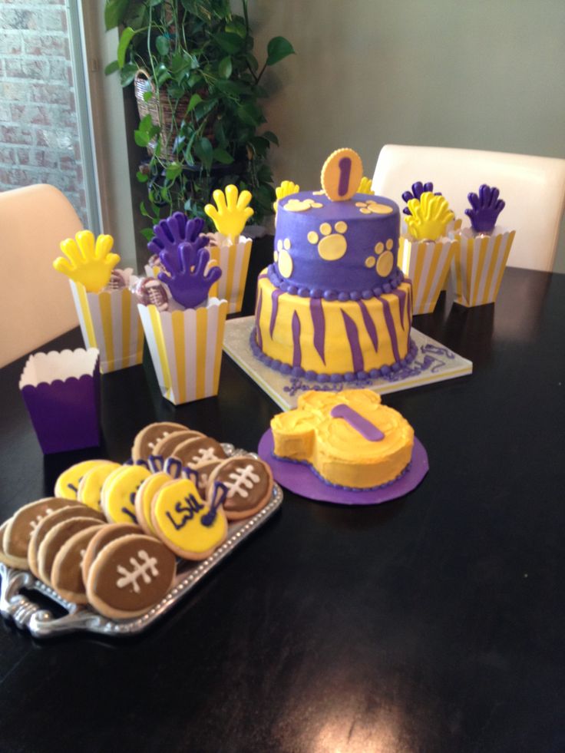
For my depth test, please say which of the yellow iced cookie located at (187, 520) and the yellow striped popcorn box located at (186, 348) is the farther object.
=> yellow striped popcorn box
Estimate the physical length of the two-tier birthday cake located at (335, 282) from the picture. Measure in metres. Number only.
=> 0.30
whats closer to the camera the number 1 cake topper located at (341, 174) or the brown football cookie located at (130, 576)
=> brown football cookie
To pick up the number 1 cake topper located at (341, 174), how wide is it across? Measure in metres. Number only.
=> 0.05
